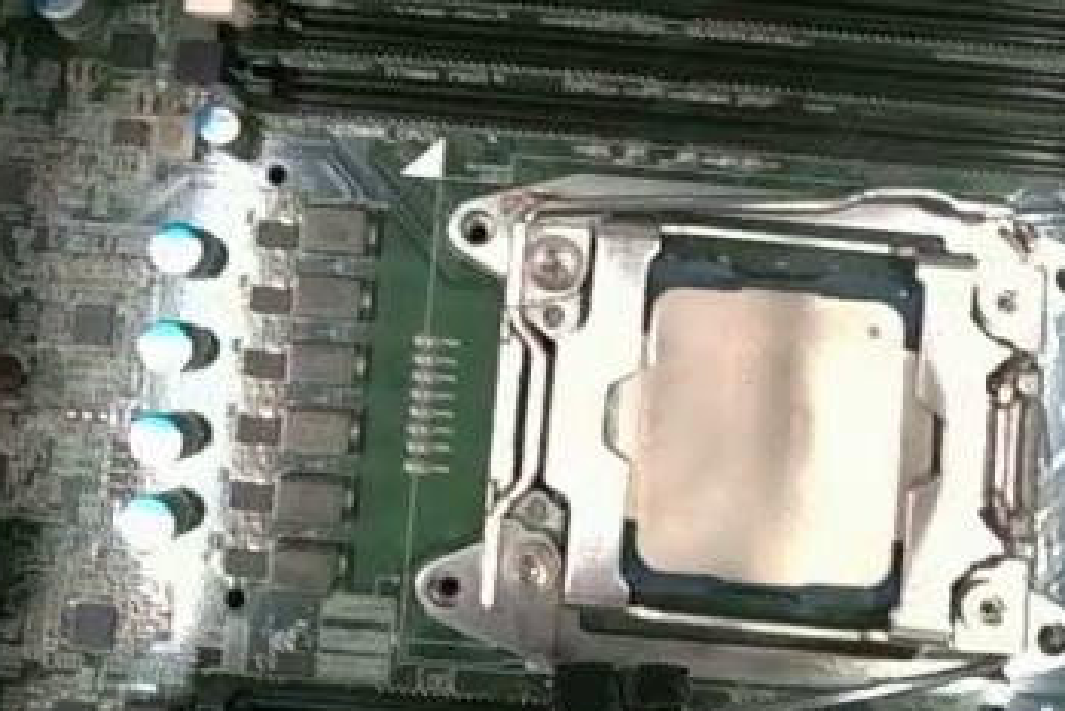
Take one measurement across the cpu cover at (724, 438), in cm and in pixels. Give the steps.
True size ~ 8.2 cm
Opposite edges: (492, 430), (1035, 451)
Size in pixels = sqrt((1035 - 492)**2 + (451 - 430)**2) = 543 px
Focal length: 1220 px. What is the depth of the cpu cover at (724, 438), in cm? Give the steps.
Distance from the camera = focal length * true size / size in pixels = 1220 * 8.2 / 543 = 18.4 cm
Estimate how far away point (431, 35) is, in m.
0.190
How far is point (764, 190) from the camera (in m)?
0.190
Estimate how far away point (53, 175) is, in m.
0.190
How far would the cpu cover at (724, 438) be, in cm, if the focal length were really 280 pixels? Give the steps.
Distance from the camera = focal length * true size / size in pixels = 280 * 8.2 / 543 = 4.2 cm
